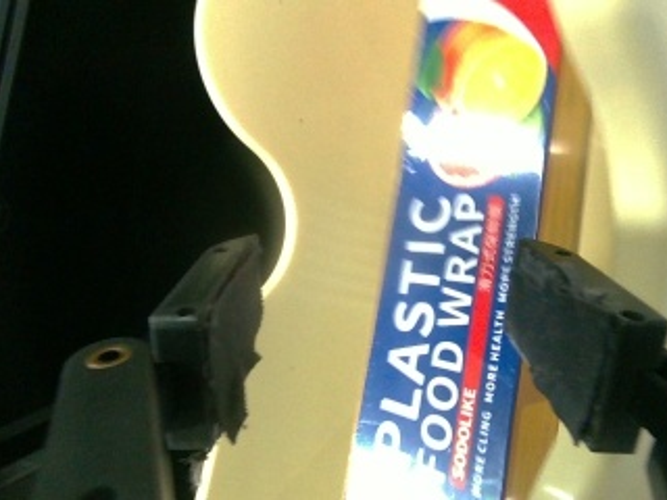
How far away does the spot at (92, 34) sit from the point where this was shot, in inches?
Measured from the camera, the spot at (92, 34) is 29.5 in away.

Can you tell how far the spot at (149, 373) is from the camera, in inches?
The spot at (149, 373) appears at a camera distance of 2.5 in.

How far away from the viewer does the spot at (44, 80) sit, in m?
The spot at (44, 80) has a depth from the camera of 0.716 m.

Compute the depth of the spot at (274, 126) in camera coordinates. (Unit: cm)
From the lens, the spot at (274, 126) is about 21.0 cm away.

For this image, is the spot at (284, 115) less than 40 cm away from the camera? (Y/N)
Y

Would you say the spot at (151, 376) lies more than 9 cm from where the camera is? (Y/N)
N

